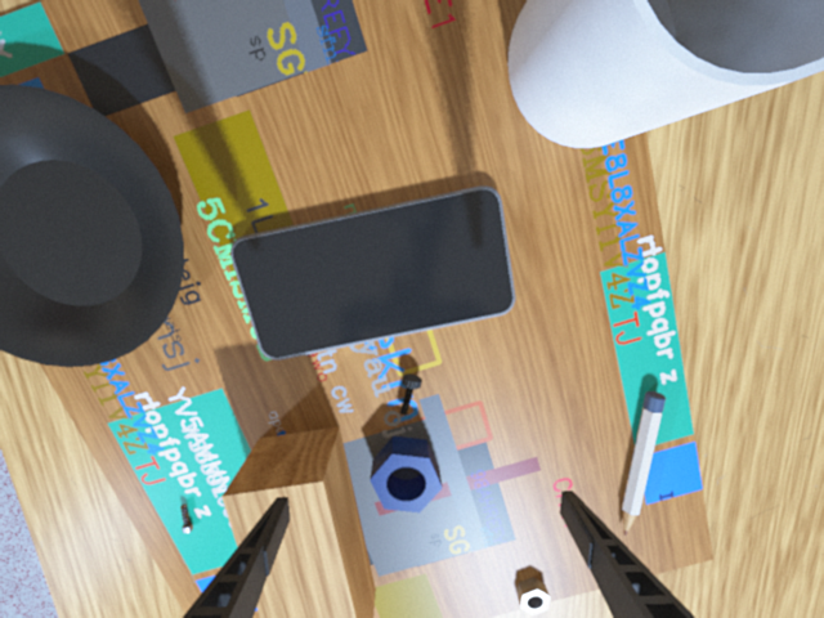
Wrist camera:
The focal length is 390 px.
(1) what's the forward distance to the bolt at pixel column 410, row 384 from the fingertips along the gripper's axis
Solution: 8.0 centimeters.
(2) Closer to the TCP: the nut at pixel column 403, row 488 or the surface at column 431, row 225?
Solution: The nut at pixel column 403, row 488.
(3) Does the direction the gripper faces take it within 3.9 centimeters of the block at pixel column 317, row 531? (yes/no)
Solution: No.
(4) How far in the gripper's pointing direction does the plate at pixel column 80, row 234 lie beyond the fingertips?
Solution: 8.7 centimeters.
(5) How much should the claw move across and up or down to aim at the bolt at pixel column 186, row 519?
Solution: Left by 15.3 centimeters, down by 8.2 centimeters.
